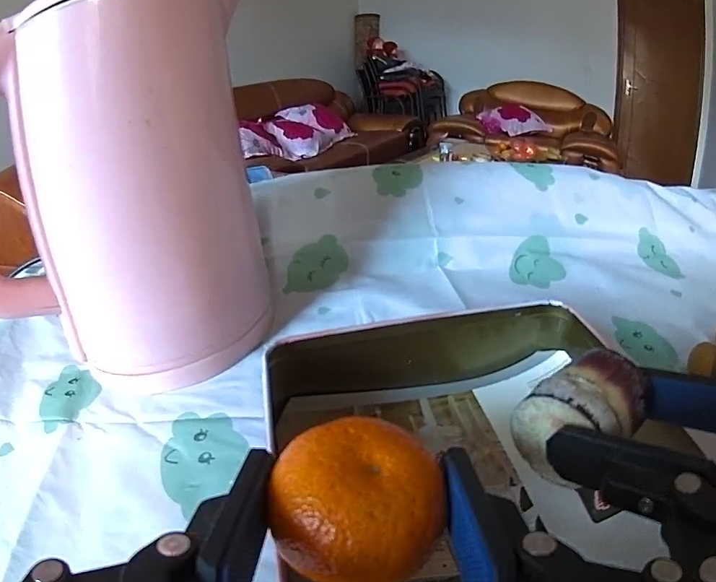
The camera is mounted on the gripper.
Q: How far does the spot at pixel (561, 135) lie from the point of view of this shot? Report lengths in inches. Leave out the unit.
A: 124.7
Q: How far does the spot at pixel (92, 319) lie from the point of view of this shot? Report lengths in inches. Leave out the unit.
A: 8.3
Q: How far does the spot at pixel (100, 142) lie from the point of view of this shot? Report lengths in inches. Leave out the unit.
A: 6.8
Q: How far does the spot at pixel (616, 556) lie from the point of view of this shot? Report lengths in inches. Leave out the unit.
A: 4.9
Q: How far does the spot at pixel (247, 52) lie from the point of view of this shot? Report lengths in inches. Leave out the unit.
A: 114.8
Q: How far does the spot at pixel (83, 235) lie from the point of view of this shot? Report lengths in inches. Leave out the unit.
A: 7.4
